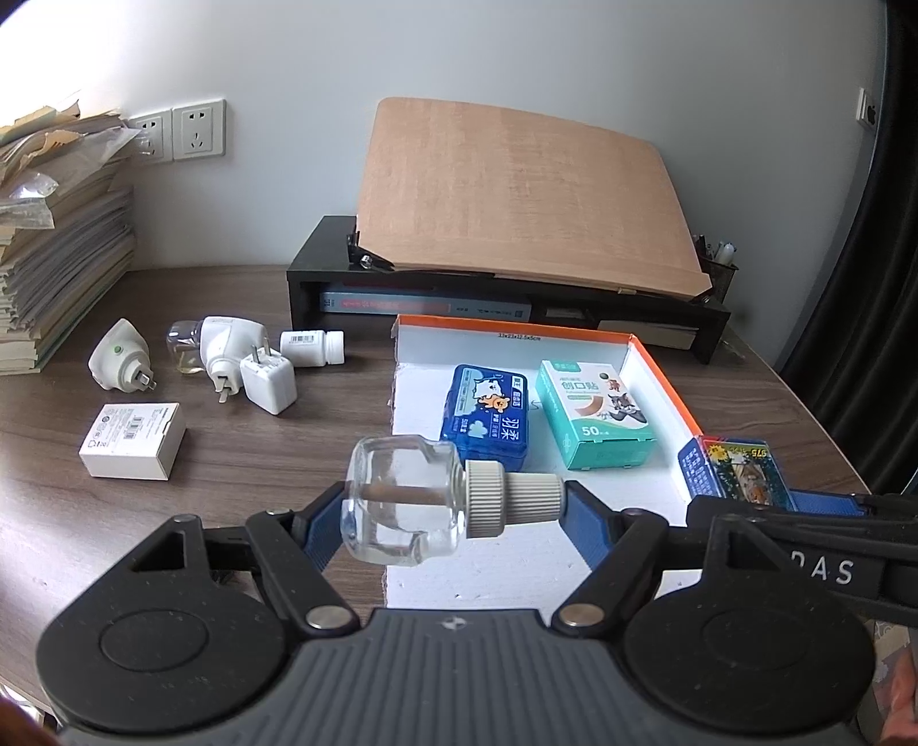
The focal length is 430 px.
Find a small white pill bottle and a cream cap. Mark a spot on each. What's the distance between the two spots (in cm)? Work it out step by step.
Small white pill bottle: pixel (312, 347), depth: about 34.7 cm
Cream cap: pixel (516, 499), depth: about 13.1 cm
Difference across the image: about 15.8 cm
Depth difference = 34.7 - 13.1 = 21.6 cm
Straight-line distance = sqrt(difference across the image^2 + depth difference^2) = sqrt(15.8^2 + 21.6^2) = 26.8 cm
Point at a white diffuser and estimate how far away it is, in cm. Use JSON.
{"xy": [117, 364], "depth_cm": 27.8}
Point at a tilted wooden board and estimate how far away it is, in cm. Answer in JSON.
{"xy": [516, 190], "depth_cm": 41.0}
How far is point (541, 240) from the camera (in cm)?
39.6
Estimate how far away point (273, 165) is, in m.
0.468
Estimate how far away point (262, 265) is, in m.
0.534
